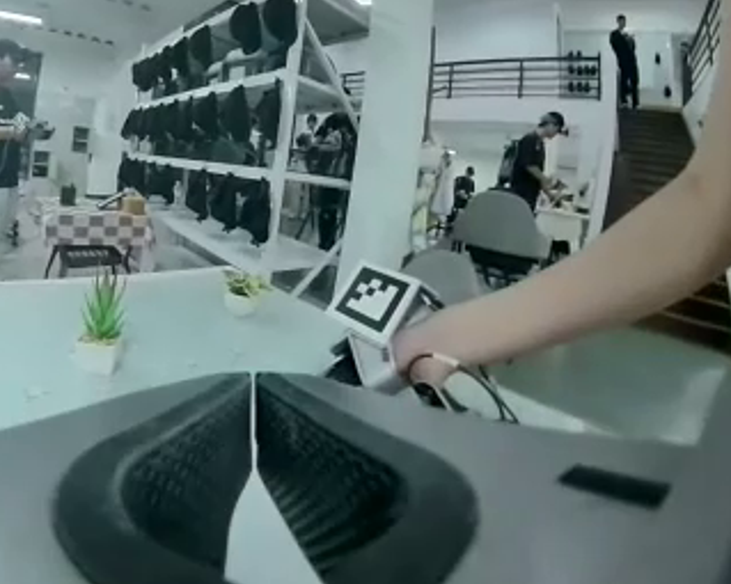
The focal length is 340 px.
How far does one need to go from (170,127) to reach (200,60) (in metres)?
0.470

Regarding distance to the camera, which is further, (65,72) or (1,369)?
(65,72)

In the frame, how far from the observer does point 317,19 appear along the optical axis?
1.448 m

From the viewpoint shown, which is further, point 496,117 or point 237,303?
point 496,117

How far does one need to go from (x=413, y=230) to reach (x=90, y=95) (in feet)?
15.076

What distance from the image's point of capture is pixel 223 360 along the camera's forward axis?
1.529ft

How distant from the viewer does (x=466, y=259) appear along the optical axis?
1566 millimetres

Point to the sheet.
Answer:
(260, 564)

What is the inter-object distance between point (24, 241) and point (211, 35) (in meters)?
2.946

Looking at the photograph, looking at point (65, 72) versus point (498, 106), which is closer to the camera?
point (65, 72)

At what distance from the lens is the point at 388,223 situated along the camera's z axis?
66.10 inches

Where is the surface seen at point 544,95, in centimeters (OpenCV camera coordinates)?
(359.8, -340.7, 591.2)

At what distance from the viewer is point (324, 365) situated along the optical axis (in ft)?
1.752

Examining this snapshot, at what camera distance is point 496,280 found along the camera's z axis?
6.068ft

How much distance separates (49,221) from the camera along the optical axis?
1308 millimetres

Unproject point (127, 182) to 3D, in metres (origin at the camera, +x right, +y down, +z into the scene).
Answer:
(-1.829, -0.802, 2.153)

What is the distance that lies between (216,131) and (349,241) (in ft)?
2.945

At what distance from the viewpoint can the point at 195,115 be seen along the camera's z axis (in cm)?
152.6
